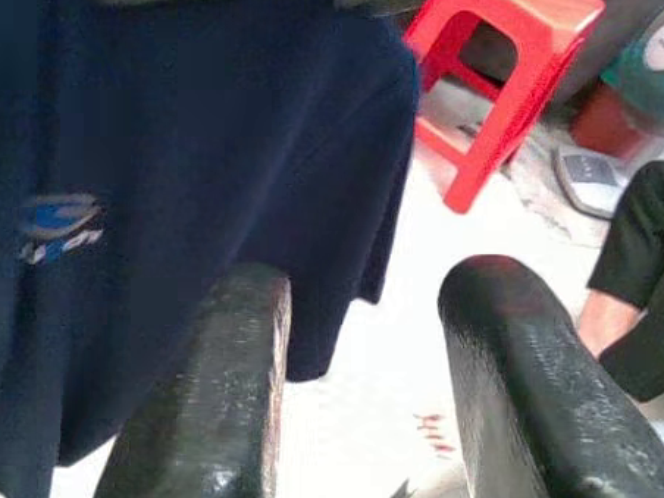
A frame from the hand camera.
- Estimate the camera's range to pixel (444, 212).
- Roughly 134.3 centimetres.
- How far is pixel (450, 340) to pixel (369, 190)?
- Roughly 19.7 centimetres.
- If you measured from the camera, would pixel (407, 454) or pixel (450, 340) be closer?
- Pixel (450, 340).
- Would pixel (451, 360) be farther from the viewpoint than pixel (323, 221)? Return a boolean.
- False
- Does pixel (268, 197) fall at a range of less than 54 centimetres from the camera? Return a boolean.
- True
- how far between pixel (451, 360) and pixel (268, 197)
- Roughly 19.2 centimetres.
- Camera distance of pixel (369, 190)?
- Roughly 29.0 centimetres.
